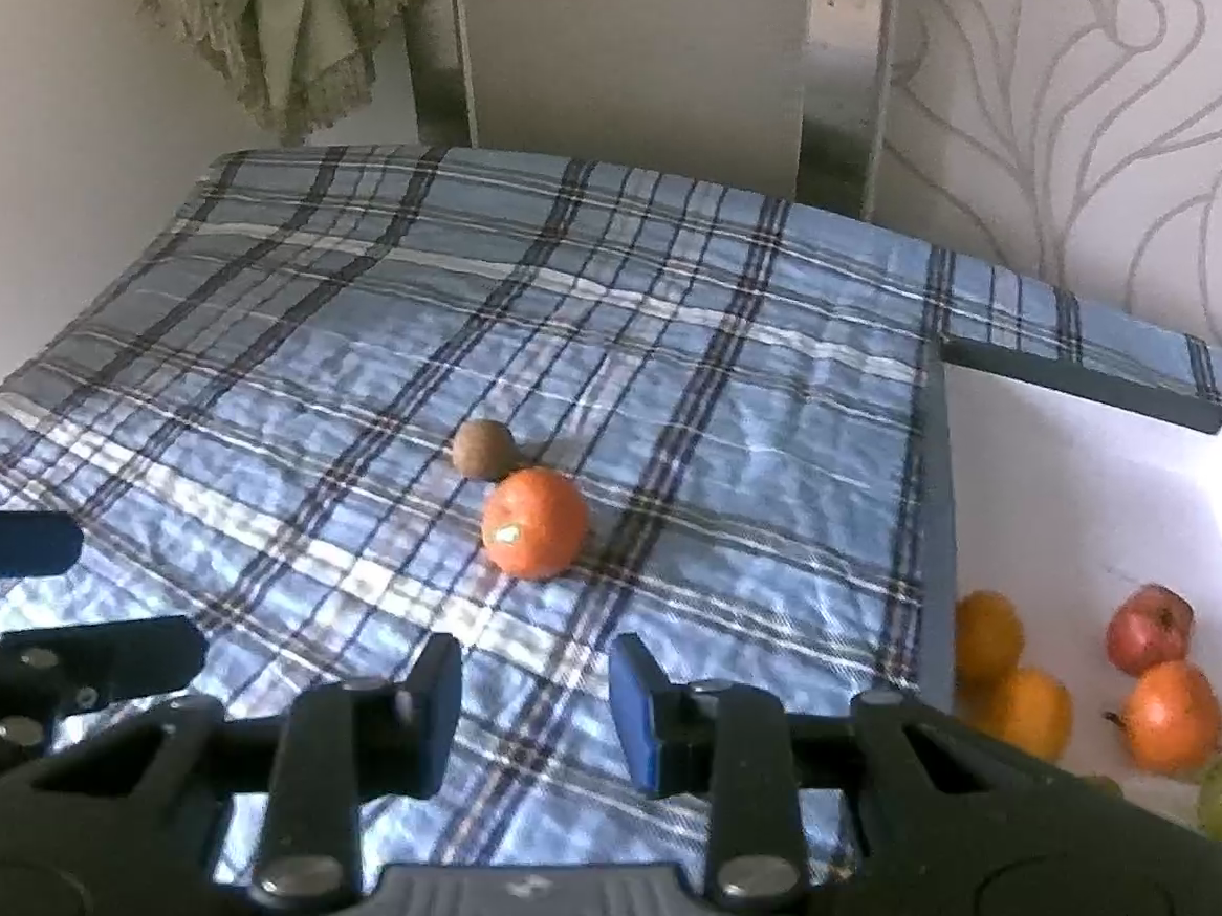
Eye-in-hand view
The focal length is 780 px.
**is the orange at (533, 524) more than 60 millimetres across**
No

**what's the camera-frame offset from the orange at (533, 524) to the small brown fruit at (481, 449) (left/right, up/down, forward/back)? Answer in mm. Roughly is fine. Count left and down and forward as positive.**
+21, -26, +50

